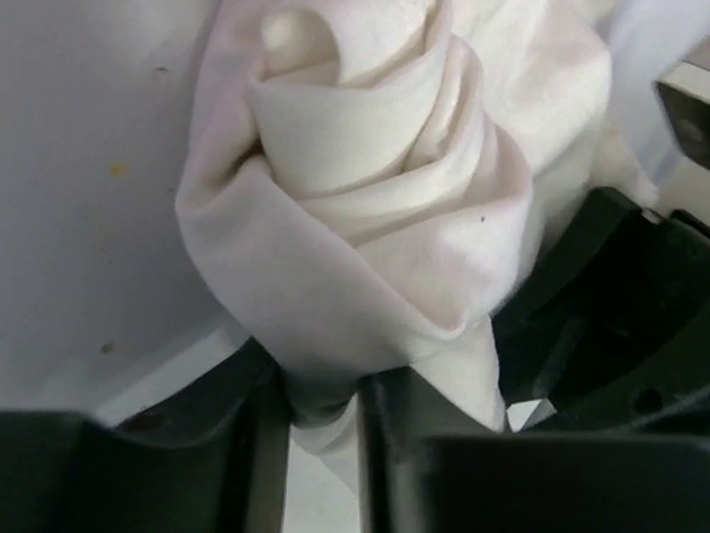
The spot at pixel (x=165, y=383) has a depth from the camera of 144 millimeters.
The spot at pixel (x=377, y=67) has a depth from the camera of 101 millimeters.
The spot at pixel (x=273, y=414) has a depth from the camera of 97 millimeters.
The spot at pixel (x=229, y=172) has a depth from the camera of 105 millimeters.
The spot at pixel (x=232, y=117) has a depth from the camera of 101 millimeters.
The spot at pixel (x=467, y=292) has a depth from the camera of 116 millimeters.
